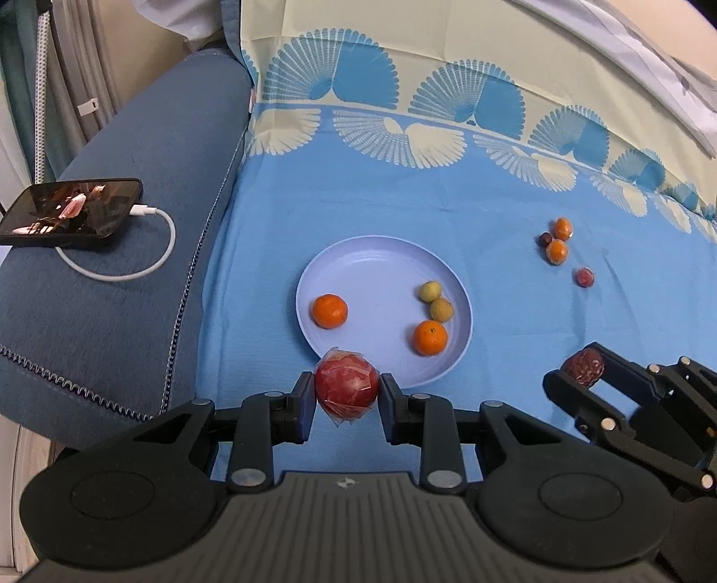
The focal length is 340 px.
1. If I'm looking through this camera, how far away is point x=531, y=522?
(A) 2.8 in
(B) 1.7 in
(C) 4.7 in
(B) 1.7 in
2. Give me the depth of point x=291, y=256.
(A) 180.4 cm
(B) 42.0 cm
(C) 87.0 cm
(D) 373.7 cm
(B) 42.0 cm
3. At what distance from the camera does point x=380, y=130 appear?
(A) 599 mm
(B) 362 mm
(A) 599 mm
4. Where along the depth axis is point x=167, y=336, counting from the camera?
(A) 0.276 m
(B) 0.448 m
(A) 0.276 m
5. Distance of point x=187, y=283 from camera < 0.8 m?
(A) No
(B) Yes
(B) Yes
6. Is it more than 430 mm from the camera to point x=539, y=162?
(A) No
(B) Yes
(B) Yes
